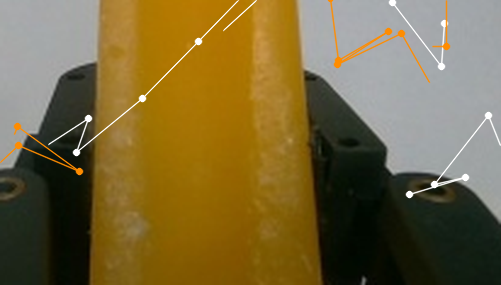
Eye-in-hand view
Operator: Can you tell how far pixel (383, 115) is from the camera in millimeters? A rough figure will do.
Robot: 249mm.
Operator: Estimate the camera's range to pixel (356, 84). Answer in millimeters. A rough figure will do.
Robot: 250mm.
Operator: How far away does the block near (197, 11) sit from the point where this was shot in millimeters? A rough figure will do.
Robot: 84mm.
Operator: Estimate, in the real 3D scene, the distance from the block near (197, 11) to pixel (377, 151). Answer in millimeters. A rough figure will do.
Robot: 35mm.
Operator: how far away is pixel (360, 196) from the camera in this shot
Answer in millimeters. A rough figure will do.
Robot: 86mm.
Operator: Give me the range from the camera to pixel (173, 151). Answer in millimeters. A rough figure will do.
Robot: 77mm.
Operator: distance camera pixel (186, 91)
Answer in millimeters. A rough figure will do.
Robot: 80mm.
